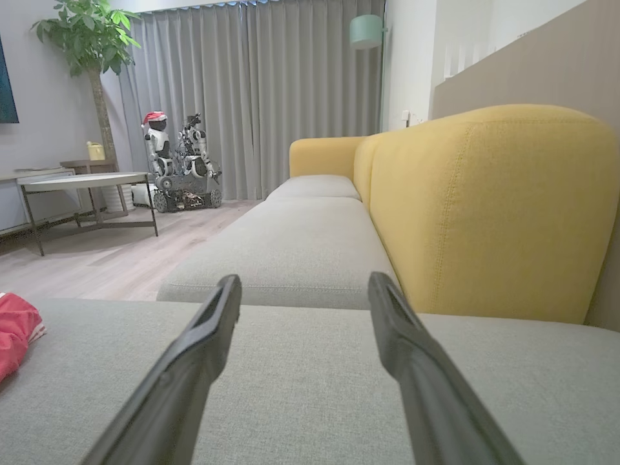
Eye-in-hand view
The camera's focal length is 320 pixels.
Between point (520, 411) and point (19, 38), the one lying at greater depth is point (19, 38).
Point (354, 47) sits 320.7cm from the camera.
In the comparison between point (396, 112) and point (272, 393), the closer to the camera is point (272, 393).
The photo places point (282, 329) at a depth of 42.6cm.
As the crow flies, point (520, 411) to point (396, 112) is 272.5cm.
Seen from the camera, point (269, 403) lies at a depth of 28.8cm.
